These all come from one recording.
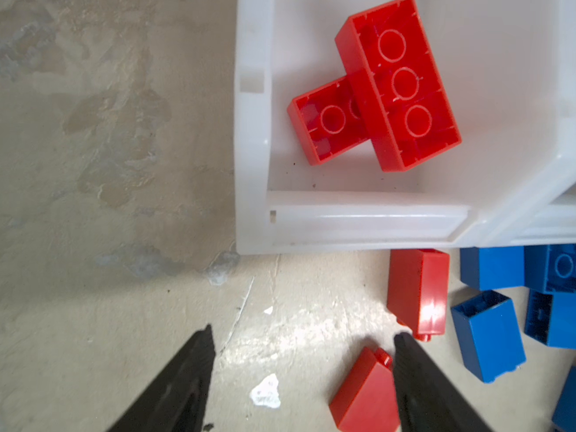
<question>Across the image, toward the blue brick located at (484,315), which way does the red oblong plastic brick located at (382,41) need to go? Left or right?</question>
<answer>right</answer>
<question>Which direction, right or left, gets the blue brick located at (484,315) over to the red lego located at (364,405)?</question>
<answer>left</answer>
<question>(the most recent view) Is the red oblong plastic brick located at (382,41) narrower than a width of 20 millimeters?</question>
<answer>Nope.</answer>
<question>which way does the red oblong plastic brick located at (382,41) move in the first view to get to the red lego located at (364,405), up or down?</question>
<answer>down</answer>
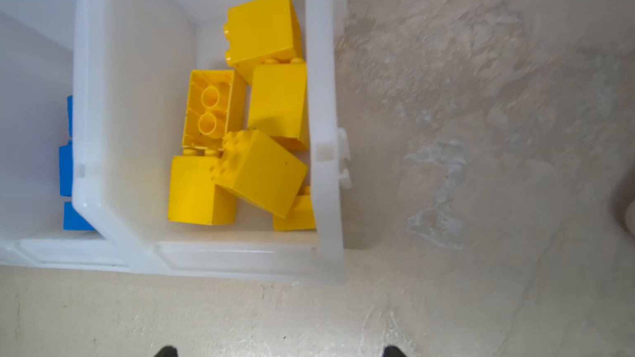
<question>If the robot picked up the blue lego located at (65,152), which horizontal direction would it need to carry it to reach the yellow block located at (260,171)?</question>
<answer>right</answer>
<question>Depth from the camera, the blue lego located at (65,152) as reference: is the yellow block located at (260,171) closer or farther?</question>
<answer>closer</answer>
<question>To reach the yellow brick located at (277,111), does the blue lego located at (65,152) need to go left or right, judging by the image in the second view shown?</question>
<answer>right</answer>
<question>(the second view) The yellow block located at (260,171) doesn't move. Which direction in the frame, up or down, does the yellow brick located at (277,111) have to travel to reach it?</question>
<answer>down</answer>
